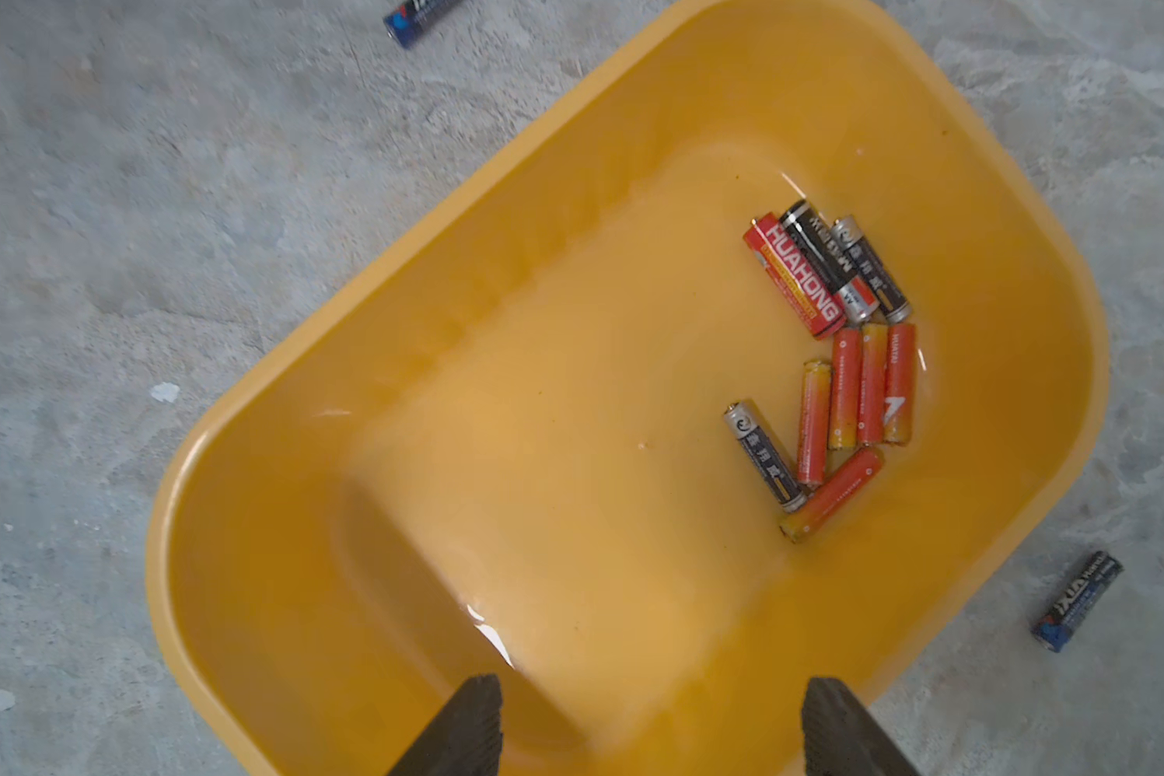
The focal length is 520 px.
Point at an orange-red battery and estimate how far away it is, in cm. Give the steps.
Position in the image: (867, 462)
Opposite edges: (786, 536), (878, 453)
Apparent span = √((878 − 786)² + (536 − 453)²) = 124 px
True span ≈ 4.6 cm
Depth = focal length × true span / apparent span = 520 × 4.6 / 124 = 19.3 cm
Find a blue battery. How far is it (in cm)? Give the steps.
Position in the image: (1053, 630)
Opposite edges: (1043, 644), (1109, 556)
Apparent span = √((1109 − 1043)² + (644 − 556)²) = 110 px
True span ≈ 4.3 cm
Depth = focal length × true span / apparent span = 520 × 4.3 / 110 = 20.3 cm
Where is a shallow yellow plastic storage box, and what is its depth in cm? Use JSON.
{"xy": [467, 491], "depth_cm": 19.7}
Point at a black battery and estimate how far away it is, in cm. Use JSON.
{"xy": [742, 420], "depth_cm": 20.1}
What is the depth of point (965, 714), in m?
0.21
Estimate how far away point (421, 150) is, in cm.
20.6
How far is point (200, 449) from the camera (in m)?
0.13
